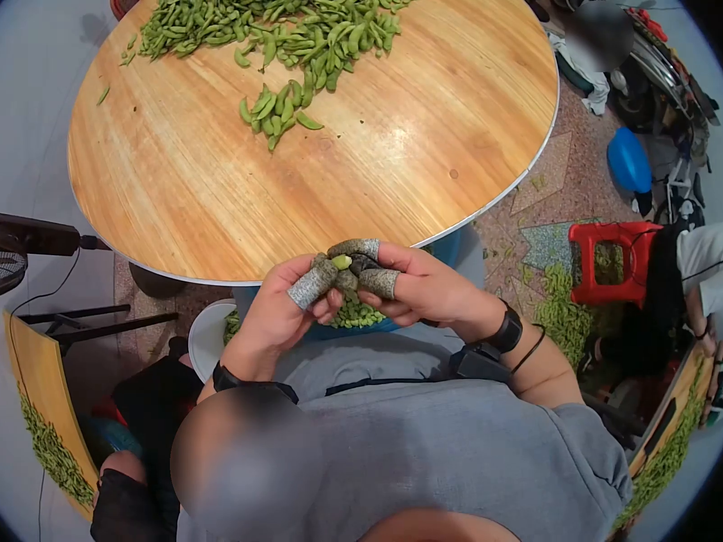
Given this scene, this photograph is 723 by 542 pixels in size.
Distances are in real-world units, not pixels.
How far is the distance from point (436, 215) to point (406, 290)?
0.127m

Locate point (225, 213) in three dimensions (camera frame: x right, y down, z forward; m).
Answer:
(-0.170, -0.071, 0.312)

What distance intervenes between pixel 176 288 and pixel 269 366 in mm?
1057

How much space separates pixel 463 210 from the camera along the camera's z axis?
12.62 inches

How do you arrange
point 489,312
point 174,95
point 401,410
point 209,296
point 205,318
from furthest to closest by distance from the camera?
1. point 209,296
2. point 205,318
3. point 174,95
4. point 489,312
5. point 401,410

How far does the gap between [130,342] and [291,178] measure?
1.450 m

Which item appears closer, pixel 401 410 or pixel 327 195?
pixel 401 410

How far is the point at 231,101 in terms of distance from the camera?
0.313m

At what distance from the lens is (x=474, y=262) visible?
0.538 m

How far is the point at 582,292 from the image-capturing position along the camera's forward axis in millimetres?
1017

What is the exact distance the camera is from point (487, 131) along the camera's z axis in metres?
0.322

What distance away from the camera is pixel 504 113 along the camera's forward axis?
0.324 meters

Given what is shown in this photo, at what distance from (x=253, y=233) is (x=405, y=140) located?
0.222 m

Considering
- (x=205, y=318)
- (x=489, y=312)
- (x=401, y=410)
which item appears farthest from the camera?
(x=205, y=318)

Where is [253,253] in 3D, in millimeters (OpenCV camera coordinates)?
(-129, -20, 314)

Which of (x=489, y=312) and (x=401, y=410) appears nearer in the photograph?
(x=401, y=410)

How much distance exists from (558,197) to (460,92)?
1.156 metres

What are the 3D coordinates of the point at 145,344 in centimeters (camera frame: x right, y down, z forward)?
(-108.5, 39.3, 105.7)

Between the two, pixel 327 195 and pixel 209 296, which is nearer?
pixel 327 195

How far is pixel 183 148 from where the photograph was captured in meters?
0.310

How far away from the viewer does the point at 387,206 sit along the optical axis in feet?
1.046

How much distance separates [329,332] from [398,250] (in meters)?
0.280

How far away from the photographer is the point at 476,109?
0.320m
